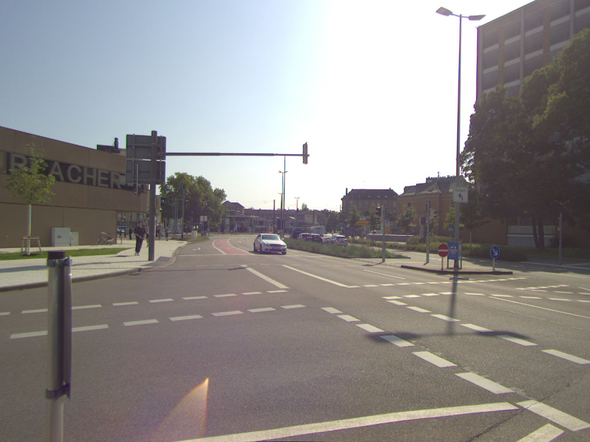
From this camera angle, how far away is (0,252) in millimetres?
18198

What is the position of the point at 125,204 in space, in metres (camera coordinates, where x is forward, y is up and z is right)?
(32.17, 1.41, -15.17)

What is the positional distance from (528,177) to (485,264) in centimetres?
1771

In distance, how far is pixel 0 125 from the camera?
75.2 feet

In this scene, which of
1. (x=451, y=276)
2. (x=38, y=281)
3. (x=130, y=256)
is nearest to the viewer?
(x=38, y=281)

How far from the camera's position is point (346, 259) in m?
20.1

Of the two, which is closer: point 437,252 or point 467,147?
point 437,252

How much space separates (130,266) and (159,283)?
4461mm

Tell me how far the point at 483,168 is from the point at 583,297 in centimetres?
2894

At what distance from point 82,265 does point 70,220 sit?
17.1 meters

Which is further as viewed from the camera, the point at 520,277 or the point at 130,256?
the point at 130,256

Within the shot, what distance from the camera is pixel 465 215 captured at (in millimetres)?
33942

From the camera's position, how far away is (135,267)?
1317 cm

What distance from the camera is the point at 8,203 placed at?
2339cm

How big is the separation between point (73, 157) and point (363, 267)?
79.7 feet

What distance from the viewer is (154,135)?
18180 mm

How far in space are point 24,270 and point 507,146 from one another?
3693 cm

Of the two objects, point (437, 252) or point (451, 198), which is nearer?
point (437, 252)

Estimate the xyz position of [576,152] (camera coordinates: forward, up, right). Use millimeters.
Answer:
(30724, 5481, 23353)

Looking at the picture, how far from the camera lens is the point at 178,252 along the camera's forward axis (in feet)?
72.2

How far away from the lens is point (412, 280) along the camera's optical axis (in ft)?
37.6

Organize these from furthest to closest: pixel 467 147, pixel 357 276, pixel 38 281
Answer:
pixel 467 147, pixel 357 276, pixel 38 281

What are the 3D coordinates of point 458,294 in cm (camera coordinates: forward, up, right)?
(898, -174, 400)
